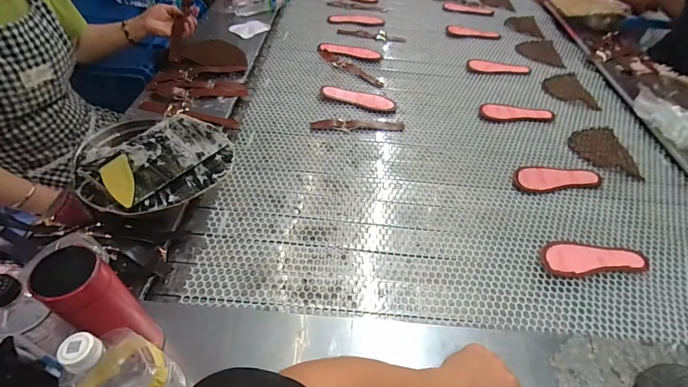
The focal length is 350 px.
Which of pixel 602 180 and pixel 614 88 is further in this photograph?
pixel 614 88

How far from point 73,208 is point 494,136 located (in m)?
1.01

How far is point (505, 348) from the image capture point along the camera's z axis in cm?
56.2

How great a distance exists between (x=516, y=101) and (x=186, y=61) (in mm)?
1005

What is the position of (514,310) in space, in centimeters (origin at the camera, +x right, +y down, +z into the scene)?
(31.2, 21.5, 64.3)

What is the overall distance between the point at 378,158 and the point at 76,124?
2.469 feet

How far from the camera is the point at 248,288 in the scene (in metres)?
0.63

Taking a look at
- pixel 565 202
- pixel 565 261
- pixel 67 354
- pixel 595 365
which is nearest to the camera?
pixel 67 354

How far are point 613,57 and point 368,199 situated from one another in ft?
4.09

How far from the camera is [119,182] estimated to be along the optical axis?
0.61 meters

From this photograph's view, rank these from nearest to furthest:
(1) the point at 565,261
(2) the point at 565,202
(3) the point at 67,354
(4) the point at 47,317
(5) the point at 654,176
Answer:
(3) the point at 67,354
(4) the point at 47,317
(1) the point at 565,261
(2) the point at 565,202
(5) the point at 654,176

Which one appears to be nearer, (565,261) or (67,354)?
(67,354)

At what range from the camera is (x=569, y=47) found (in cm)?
140.3

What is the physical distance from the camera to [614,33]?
1.46 metres

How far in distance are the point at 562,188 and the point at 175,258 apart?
0.89 m

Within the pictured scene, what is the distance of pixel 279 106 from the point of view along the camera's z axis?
1.01m

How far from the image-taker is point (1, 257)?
56.3 cm

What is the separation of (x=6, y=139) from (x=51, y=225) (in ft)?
0.92

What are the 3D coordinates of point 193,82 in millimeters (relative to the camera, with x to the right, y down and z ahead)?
(-430, -319, 1005)

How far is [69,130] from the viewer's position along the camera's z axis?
33.32 inches

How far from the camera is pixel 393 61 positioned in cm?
124.2

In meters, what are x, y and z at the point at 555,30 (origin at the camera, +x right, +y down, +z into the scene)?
(0.919, -0.705, 1.521)

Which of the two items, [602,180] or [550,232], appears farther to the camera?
[602,180]
